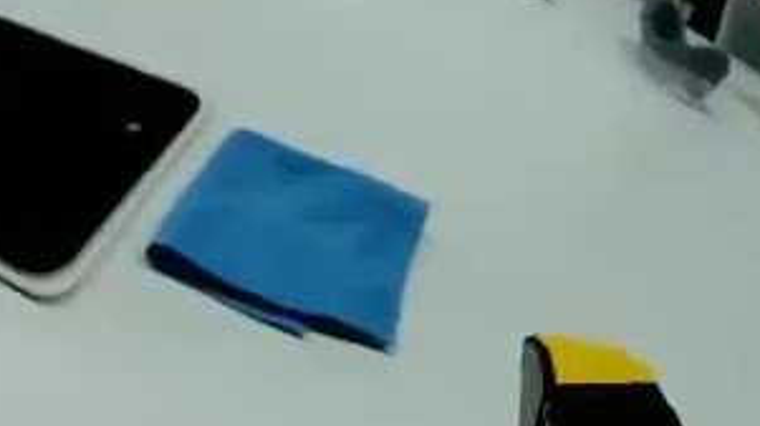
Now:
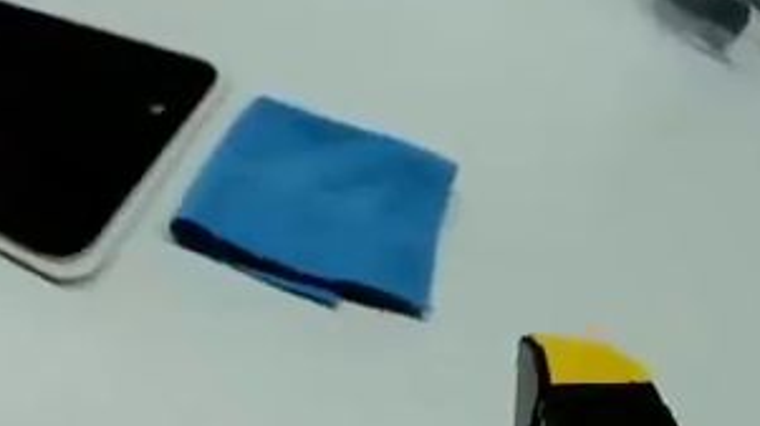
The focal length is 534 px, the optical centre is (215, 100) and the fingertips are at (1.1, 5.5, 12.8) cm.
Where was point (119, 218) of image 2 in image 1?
[99, 238]
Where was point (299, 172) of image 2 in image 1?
[276, 204]
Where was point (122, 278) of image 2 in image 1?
[99, 299]
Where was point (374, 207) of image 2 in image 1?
[349, 244]
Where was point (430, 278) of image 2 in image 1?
[397, 314]
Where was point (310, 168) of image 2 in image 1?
[287, 201]
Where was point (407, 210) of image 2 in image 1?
[380, 248]
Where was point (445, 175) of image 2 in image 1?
[418, 215]
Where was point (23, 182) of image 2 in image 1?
[4, 196]
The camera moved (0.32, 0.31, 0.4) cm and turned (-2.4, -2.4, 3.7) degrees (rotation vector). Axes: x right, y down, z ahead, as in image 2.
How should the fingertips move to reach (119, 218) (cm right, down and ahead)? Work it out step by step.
Same point in image 1: (99, 238)
Lens distortion: too large to triangulate
Depth by eye: about 21.7 cm
Right of the camera = (x - centre x) * depth / focal length = (119 - 215) * 21.7 / 534 = -3.9 cm
Down from the camera = (y - centre y) * depth / focal length = (218 - 100) * 21.7 / 534 = 4.8 cm
Offset = (right, down, depth) - fingertips = (-3.9, 4.8, 21.7) - (1.1, 5.5, 12.8) = (-5.0, -0.7, 8.9) cm
If I closed now, would that point be between the fingertips? no
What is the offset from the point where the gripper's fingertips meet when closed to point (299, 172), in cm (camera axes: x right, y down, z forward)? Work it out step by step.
Same point in image 1: (276, 204)
Lens distortion: small
Without the rotation = (276, 204) rotated by (2.4, 2.4, -3.7) degrees = (304, 177)
Shift in x = 304 - 299 = 5 px, too small to triangulate
Depth by eye: about 24.1 cm
Right of the camera = (x - centre x) * depth / focal length = (299 - 215) * 24.1 / 534 = 3.8 cm
Down from the camera = (y - centre y) * depth / focal length = (172 - 100) * 24.1 / 534 = 3.2 cm
Offset = (right, down, depth) - fingertips = (3.8, 3.2, 24.1) - (1.1, 5.5, 12.8) = (2.7, -2.3, 11.3) cm
If I closed now, would that point be between the fingertips? no
